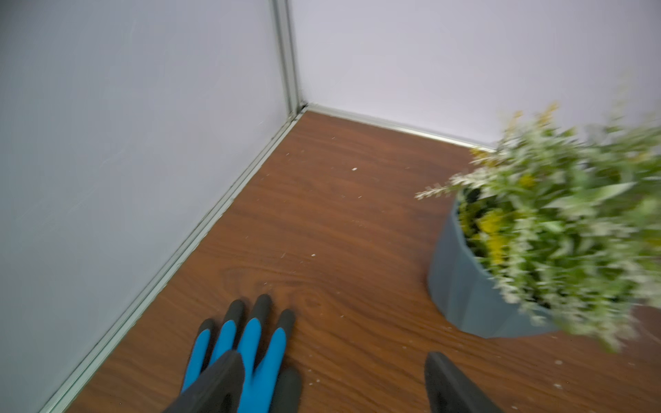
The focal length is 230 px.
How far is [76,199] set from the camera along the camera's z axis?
0.734 feet

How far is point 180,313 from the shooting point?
10.81 inches

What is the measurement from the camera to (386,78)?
1.499ft

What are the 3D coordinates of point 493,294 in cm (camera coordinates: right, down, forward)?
(12.6, 5.2, 18.0)

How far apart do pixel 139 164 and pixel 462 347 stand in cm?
41.9

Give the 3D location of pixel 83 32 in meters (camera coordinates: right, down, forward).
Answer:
(-0.212, -0.153, 0.200)

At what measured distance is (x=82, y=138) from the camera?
0.709 feet

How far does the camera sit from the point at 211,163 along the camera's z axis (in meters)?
0.383

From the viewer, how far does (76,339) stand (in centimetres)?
24.9

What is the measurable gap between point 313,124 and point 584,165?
1.475 ft

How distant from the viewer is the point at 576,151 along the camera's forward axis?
0.148 metres

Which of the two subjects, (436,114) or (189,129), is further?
(436,114)

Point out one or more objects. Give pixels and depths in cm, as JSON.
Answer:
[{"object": "glove", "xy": [247, 343], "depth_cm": 23.6}]

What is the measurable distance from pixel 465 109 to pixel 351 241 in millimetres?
337

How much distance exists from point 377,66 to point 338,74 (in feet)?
0.279

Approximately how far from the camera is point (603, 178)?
137 mm

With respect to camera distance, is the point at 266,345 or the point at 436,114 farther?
the point at 436,114
